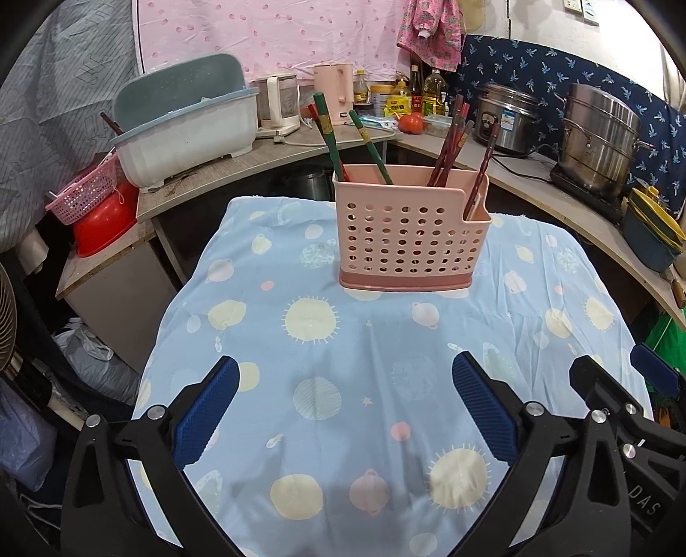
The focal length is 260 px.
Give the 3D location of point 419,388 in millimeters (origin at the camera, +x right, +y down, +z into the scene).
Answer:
(77, 111, 243)

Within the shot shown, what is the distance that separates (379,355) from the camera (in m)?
0.273

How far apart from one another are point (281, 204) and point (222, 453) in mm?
417

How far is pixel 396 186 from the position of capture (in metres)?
0.243

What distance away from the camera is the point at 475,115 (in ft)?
3.364

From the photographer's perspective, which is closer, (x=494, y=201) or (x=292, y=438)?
(x=292, y=438)

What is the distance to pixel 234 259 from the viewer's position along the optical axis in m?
0.390

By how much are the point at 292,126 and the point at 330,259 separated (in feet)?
2.048

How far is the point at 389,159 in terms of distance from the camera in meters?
0.950

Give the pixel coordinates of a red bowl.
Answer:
(99, 214)

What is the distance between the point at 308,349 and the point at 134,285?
0.580 meters

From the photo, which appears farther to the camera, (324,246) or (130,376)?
(130,376)

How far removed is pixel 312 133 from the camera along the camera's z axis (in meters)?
0.756

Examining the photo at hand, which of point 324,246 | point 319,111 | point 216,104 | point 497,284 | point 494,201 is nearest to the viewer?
point 319,111

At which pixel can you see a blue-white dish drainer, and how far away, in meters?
(189, 124), 0.465 meters

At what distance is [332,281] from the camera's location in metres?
0.355

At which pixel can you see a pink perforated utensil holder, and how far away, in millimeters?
(409, 232), 280 millimeters

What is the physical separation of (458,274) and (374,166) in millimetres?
175

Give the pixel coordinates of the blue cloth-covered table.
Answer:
(343, 407)

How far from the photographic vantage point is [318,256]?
0.393 metres

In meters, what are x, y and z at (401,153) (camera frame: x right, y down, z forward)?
(0.217, -0.473, 0.903)
